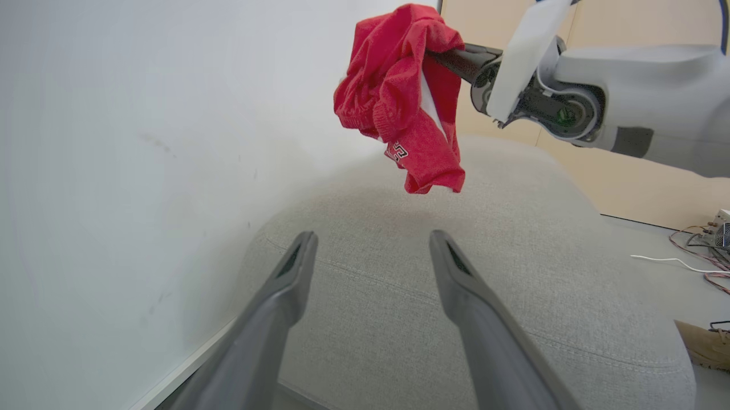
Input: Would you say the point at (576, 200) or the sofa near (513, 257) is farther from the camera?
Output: point at (576, 200)
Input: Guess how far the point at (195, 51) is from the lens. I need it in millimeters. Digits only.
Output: 363
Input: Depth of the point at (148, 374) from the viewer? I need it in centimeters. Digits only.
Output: 41.1
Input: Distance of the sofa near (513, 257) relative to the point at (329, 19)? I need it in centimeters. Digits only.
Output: 61.1
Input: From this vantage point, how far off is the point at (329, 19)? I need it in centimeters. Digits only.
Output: 60.1
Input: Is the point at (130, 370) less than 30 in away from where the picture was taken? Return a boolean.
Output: true
